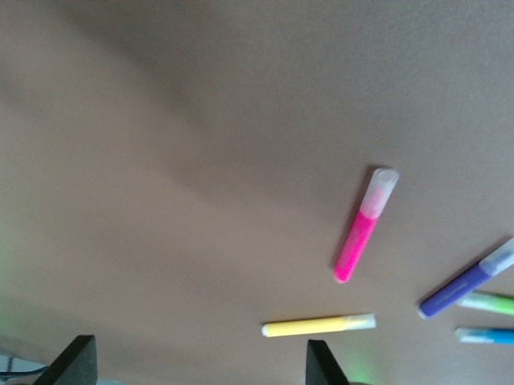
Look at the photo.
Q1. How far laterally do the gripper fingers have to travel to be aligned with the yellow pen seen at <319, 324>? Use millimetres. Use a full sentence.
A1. Measured sideways from the fingers, the position of the yellow pen seen at <319, 324> is 121 mm to the right.

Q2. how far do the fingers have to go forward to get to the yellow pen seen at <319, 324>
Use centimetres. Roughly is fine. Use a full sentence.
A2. To be level with the yellow pen seen at <319, 324>, the gripper must still advance 24 cm.

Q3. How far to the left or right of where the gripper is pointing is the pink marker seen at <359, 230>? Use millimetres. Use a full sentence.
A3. The sideways correction needed to align the end effector with the pink marker seen at <359, 230> is 111 mm to the right.

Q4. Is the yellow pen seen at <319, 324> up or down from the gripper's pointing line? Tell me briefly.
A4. Shift down.

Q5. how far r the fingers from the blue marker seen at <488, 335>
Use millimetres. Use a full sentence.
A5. The gap from the gripper tips to the blue marker seen at <488, 335> is around 399 mm.

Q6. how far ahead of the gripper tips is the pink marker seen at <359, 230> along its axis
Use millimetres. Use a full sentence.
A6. Looking down the gripper's axis, the fingertips are behind the pink marker seen at <359, 230> by 105 mm.

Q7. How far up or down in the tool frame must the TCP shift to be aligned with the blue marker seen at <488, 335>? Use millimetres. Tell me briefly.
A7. You'd move 85 mm down.

